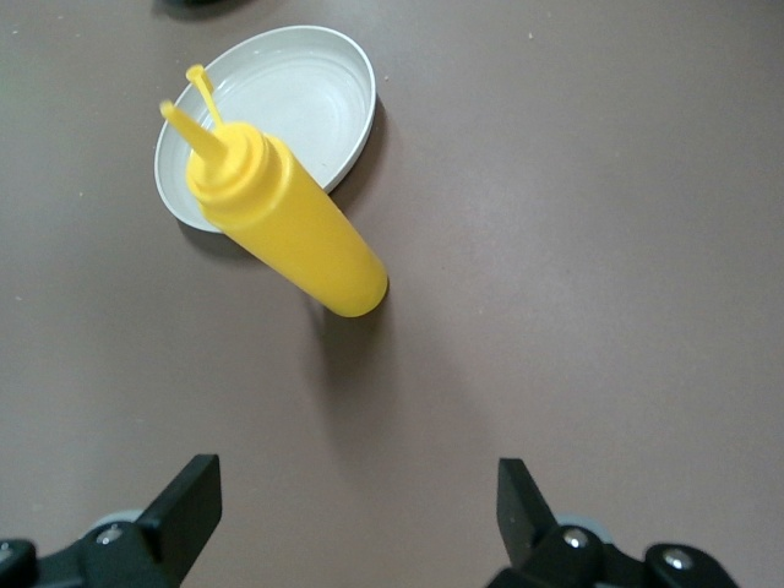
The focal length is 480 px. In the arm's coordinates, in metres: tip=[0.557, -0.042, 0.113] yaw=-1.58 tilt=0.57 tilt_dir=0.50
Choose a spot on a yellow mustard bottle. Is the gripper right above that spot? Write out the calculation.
Yellow mustard bottle: at (288, 221)
Spot straight below the gripper: (437, 473)
Offset right in the image ≈ -0.034 m
Offset up in the image ≈ 0.103 m
Image right, in the arm's axes = (cos(yaw), sin(yaw)) = (cos(-1.58), sin(-1.58)) = (-0.009, -1.000)
Image up, in the arm's axes = (-sin(yaw), cos(yaw)) = (1.000, -0.009)
Move = offset right * image right + offset up * image up = -0.034 * (-0.009, -1.000) + 0.103 * (1.000, -0.009) = (0.103, 0.033) m
Goal = tip + move = (0.557, -0.042) + (0.103, 0.033) = (0.660, -0.009) m
Distance to move = sqrt(0.103^2 + 0.033^2) = 0.108 m
Lined up (within 0.02 m)? 0.108 >= 0.02, so no
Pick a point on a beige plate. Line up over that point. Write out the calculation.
Beige plate: at (306, 98)
Spot straight below the gripper: (437, 473)
Offset right in the image ≈ -0.096 m
Offset up in the image ≈ 0.297 m
Image right, in the arm's axes = (cos(yaw), sin(yaw)) = (cos(-1.58), sin(-1.58)) = (-0.009, -1.000)
Image up, in the arm's axes = (-sin(yaw), cos(yaw)) = (1.000, -0.009)
Move = offset right * image right + offset up * image up = -0.096 * (-0.009, -1.000) + 0.297 * (1.000, -0.009) = (0.298, 0.093) m
Goal = tip + move = (0.557, -0.042) + (0.298, 0.093) = (0.855, 0.051) m
Distance to move = sqrt(0.298^2 + 0.093^2) = 0.312 m
Already lined up (within 0.02 m)? 0.312 >= 0.02, so no
